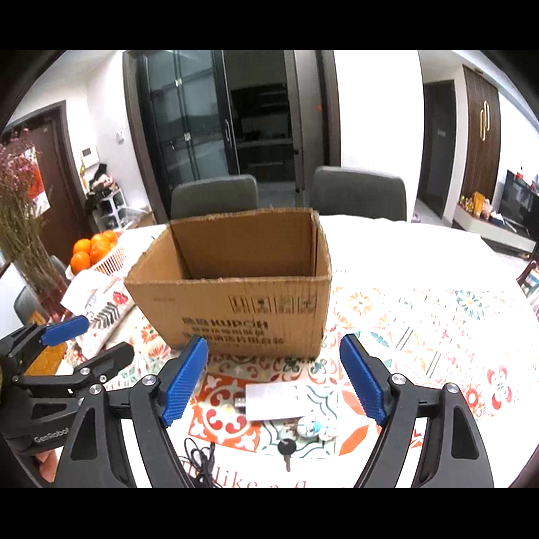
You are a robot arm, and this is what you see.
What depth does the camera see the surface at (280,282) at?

17.3 cm

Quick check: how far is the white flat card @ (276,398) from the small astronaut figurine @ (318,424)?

6.1 cm

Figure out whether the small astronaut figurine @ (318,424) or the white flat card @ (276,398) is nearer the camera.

the small astronaut figurine

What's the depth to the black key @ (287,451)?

17.8 cm

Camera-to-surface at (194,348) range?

9.9 cm

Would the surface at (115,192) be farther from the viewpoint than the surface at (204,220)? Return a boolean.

true

